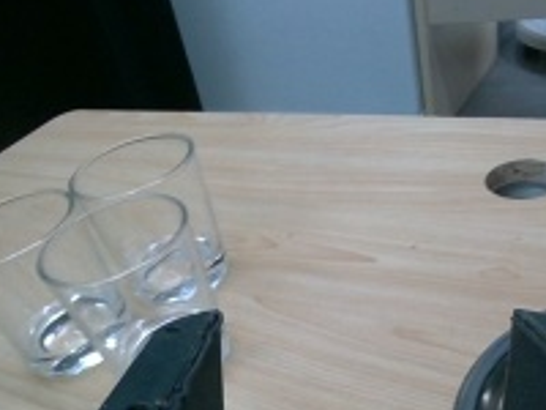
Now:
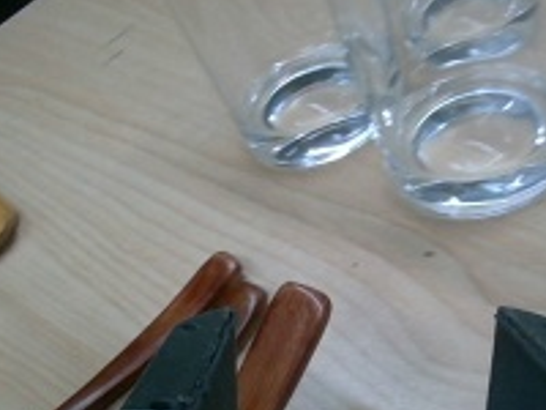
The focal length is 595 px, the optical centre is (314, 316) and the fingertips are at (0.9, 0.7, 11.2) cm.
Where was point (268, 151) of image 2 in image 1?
[46, 366]
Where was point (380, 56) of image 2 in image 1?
[107, 301]
